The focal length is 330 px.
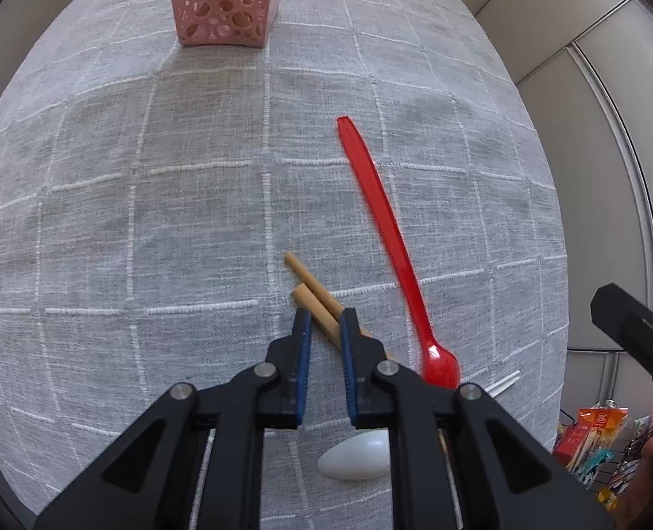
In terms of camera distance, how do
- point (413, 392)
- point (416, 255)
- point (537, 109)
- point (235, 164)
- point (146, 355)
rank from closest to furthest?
point (413, 392), point (146, 355), point (235, 164), point (416, 255), point (537, 109)

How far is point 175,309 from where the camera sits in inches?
4.37

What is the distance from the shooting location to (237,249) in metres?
0.122

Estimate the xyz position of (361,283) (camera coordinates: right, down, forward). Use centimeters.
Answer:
(1.7, 0.9, 13.7)

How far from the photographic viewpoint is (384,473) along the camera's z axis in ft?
0.426

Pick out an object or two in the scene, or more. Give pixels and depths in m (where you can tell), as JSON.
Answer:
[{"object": "white spoon", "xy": [360, 454], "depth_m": 0.127}, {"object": "holder", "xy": [222, 9]}, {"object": "grey checked tablecloth", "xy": [160, 191], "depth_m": 0.113}, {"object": "red spoon", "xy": [382, 208], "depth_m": 0.143}]

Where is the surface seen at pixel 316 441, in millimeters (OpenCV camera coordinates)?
(-5, 93, 122)

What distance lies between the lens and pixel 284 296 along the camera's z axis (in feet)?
0.412

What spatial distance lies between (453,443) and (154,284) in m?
0.130

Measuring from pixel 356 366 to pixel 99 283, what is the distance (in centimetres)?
12.3

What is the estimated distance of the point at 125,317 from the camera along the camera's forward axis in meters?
0.103

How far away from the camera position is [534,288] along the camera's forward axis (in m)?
0.176

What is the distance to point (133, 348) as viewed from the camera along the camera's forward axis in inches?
4.05

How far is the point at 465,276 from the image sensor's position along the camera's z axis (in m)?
0.155

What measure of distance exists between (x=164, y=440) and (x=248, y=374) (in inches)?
1.24

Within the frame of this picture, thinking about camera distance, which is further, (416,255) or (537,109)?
(537,109)

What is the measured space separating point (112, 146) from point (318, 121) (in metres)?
0.120

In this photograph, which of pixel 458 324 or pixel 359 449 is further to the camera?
pixel 458 324
